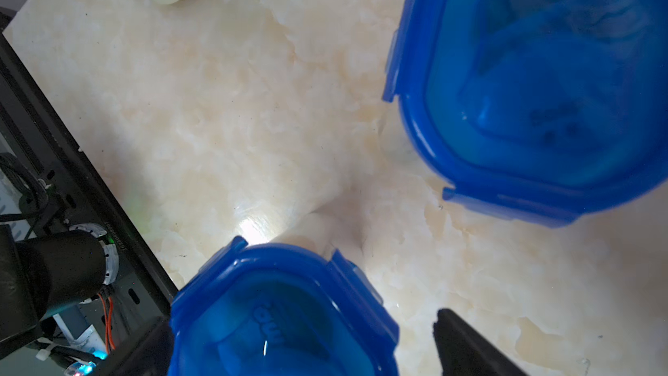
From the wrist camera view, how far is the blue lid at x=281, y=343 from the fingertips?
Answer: 9 millimeters
